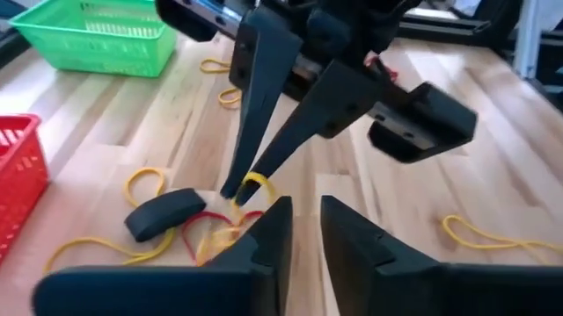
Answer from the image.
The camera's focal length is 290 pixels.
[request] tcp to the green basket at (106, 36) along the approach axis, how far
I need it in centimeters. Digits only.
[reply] 23.3
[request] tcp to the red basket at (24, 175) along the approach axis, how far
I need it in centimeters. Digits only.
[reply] 8.5
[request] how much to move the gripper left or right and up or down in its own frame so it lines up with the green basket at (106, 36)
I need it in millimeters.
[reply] 201 left, 78 up
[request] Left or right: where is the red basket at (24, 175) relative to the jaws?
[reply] left
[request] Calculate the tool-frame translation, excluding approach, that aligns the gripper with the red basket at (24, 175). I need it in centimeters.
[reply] 19.2 left, 2.2 down
